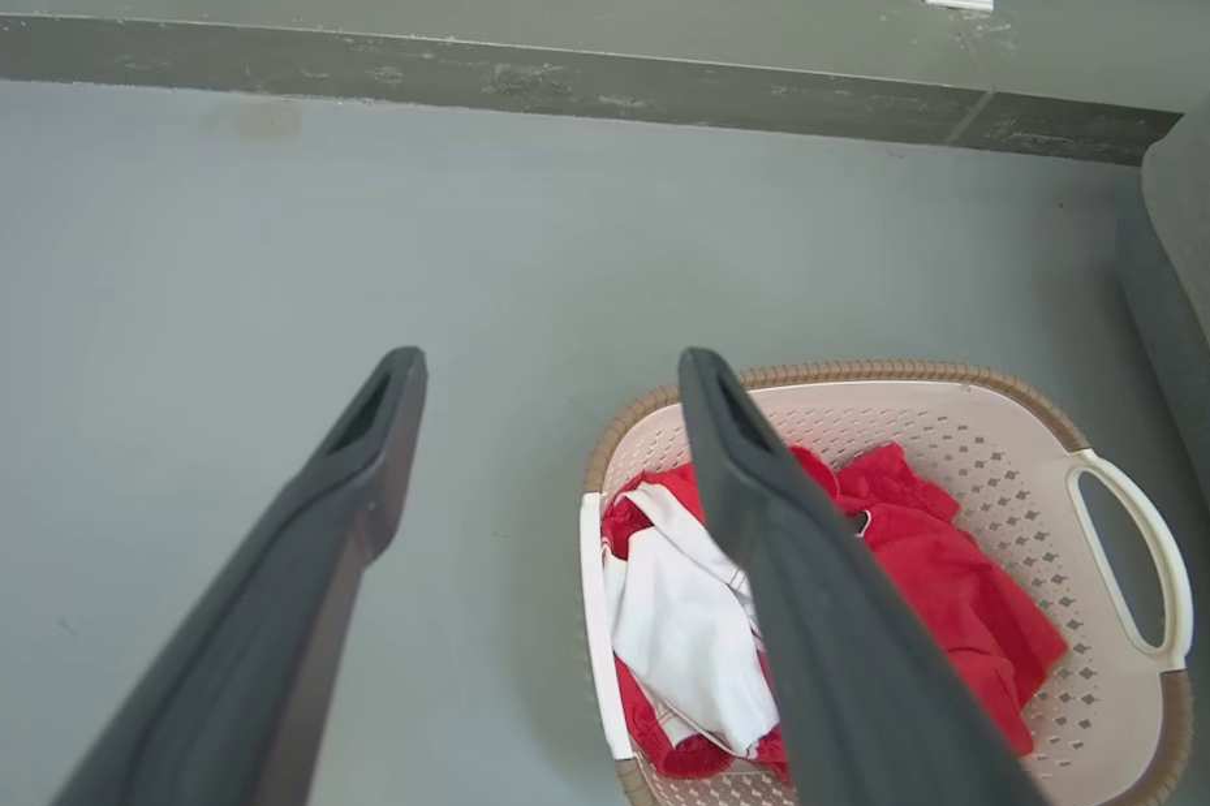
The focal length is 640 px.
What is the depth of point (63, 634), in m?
0.405
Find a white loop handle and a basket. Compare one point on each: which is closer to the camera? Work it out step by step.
White loop handle: pixel (1171, 651), depth ~ 28.9 cm
Basket: pixel (991, 440), depth ~ 38.1 cm
Compare the depths: 28.9 < 38.1
Closer: white loop handle
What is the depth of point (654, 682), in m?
0.371
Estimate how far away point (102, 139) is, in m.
0.587
